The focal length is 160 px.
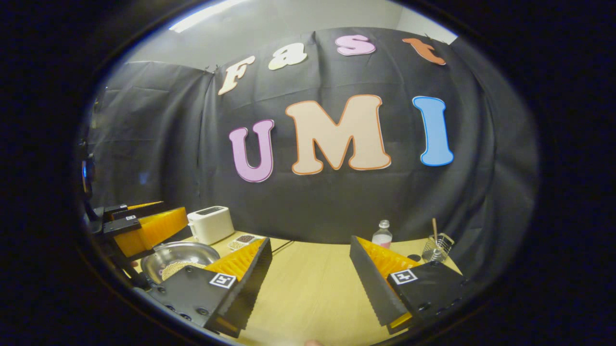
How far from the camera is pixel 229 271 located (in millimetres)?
78

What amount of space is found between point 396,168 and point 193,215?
883 millimetres

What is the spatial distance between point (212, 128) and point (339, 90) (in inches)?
29.81

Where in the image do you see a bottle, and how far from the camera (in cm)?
(382,234), 36.6 cm

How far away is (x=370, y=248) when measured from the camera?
11.5cm

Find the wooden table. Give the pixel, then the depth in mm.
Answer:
(313, 288), 325 mm

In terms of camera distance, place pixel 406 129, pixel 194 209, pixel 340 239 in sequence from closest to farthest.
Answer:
pixel 406 129 < pixel 340 239 < pixel 194 209

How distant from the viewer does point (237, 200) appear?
0.741 meters

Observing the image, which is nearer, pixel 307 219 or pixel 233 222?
pixel 307 219

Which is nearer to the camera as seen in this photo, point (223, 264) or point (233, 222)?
point (223, 264)

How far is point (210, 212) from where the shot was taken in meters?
0.630

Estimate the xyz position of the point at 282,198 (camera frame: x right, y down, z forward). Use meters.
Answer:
(-0.108, 0.100, 0.641)

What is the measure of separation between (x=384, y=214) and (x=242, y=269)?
0.543 meters

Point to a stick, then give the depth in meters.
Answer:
[434,228], 0.400 meters

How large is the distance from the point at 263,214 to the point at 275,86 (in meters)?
0.691

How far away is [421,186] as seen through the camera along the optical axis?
0.460 m

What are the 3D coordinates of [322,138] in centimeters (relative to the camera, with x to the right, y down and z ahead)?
(5.1, -16.2, 55.5)

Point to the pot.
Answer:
[179, 255]

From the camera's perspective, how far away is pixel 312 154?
57.2 cm

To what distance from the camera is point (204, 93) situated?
2.576ft

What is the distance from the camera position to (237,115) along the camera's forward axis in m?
0.706
